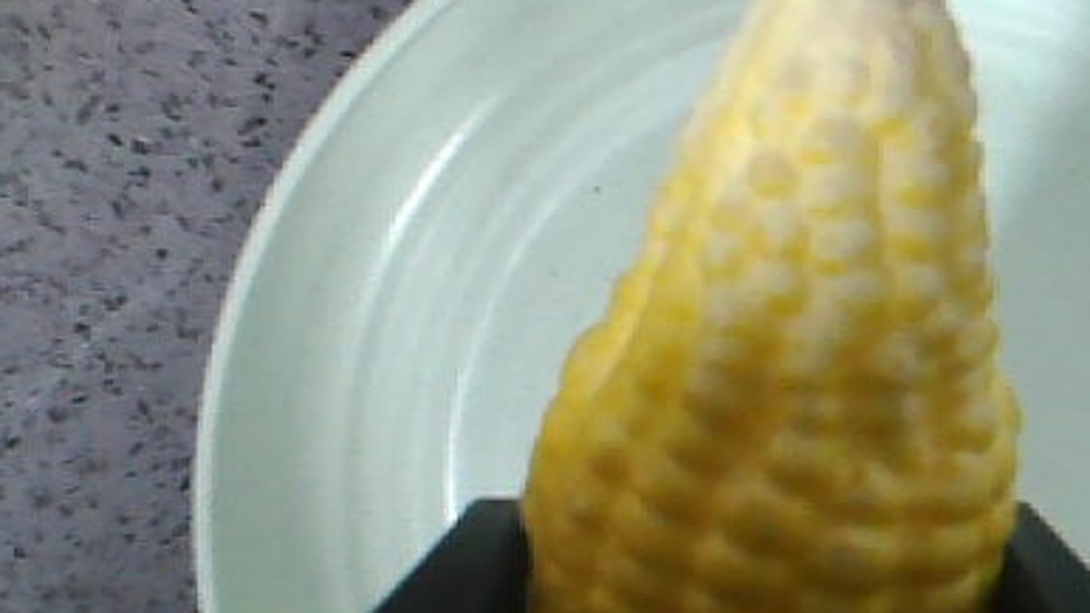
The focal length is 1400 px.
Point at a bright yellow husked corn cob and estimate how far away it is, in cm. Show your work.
Position in the image: (772, 484)
Edges: (540, 440), (1012, 485)
Span in pixels = √((1012 - 540)² + (485 - 440)²) = 474 px
True span ≈ 3.6 cm
Distance = focal length · true span / span in pixels = 1400 · 3.6 / 474 = 10.6 cm
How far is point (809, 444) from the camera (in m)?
0.098
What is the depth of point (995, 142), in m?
0.199
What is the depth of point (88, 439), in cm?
24.8
